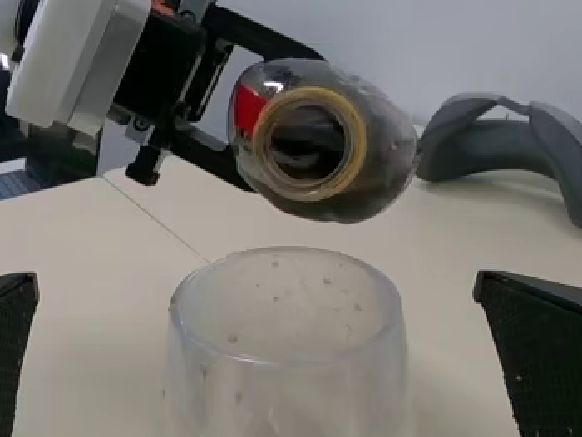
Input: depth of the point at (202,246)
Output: 22.5in
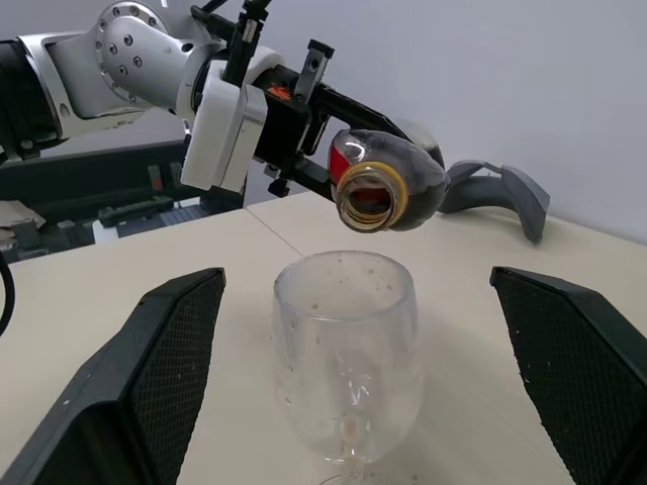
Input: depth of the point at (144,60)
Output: 9.2in
